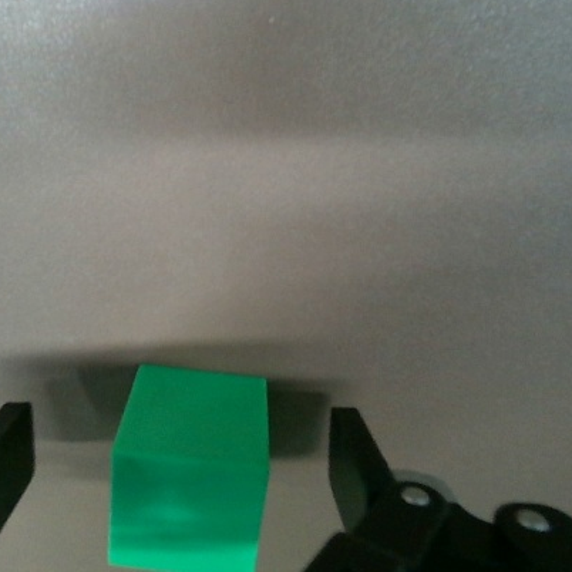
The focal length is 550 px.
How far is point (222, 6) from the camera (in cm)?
12.0
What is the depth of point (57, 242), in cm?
14.0
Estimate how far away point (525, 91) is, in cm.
12.2
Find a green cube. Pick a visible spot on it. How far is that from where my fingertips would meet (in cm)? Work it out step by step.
Where the fingertips would meet: at (181, 445), depth: about 16.4 cm
Green cube: at (191, 444), depth: about 12.4 cm
Forward = object depth - fingertip depth = 12.4 - 16.4 = -4.0 cm
Right of the fingertips: about 0.5 cm
Down from the fingertips: about -1.5 cm
Total distance = sqrt(forward^2 + right^2 + down^2) = sqrt((-4.0)^2 + 0.5^2 + (-1.5)^2) = 4.3 cm
